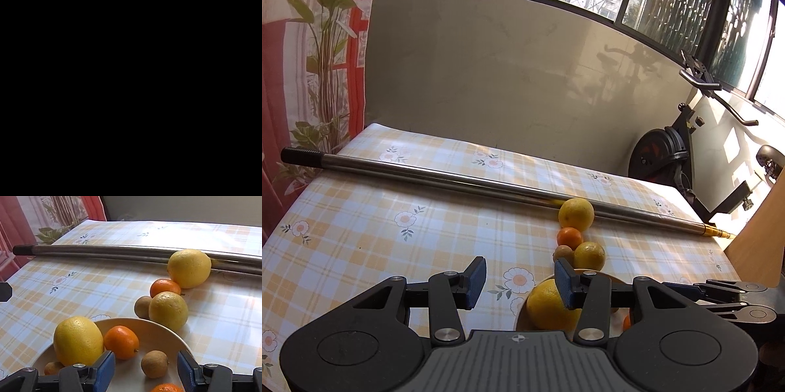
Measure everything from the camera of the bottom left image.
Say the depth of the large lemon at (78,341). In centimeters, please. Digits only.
23
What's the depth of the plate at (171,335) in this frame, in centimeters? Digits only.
24
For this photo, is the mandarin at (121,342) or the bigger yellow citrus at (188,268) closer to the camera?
mandarin
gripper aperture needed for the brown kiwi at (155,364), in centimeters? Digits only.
3
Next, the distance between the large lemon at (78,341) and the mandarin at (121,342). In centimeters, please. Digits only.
4
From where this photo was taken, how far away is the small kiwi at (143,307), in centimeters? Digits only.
29
